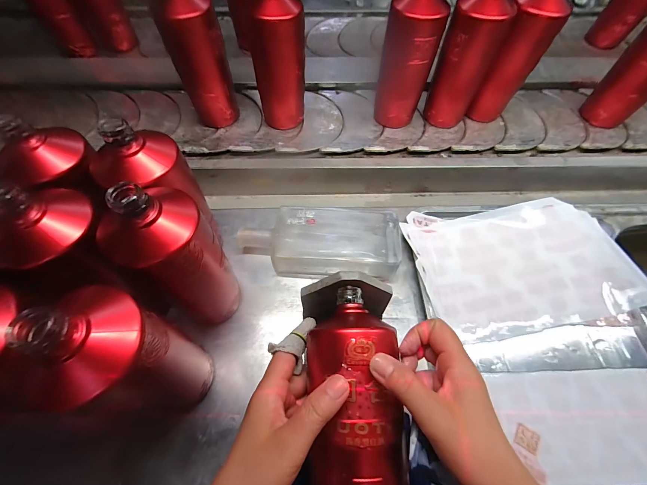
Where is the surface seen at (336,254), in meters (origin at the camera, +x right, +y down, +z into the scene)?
(0.017, 0.016, 0.390)

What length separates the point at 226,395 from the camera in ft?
1.117

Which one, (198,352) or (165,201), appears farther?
(198,352)

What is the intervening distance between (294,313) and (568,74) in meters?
0.762

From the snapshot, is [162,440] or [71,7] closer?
[162,440]

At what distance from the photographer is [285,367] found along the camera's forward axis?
0.830ft

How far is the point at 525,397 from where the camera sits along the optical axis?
1.127ft

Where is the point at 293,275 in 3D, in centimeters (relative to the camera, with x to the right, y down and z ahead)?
(-4.4, 4.8, 42.3)

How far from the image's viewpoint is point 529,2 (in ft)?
1.356

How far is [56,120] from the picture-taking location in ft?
1.922

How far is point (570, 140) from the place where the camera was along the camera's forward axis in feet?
1.733

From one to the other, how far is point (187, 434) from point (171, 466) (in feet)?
0.096

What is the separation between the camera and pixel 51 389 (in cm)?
18.6

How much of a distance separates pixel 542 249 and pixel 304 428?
441 mm

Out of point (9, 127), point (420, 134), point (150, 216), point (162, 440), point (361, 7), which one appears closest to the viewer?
point (150, 216)

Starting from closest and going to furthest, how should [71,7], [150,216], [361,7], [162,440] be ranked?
1. [150,216]
2. [162,440]
3. [71,7]
4. [361,7]

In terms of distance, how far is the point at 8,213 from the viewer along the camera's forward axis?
22.4 cm

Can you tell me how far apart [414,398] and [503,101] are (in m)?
0.553

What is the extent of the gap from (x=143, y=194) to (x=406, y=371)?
0.780 ft

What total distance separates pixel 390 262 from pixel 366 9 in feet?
2.423

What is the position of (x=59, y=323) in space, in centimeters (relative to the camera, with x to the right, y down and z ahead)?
(-15.7, 4.8, 17.4)

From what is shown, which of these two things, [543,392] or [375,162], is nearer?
[543,392]

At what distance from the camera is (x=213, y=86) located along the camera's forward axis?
476 millimetres
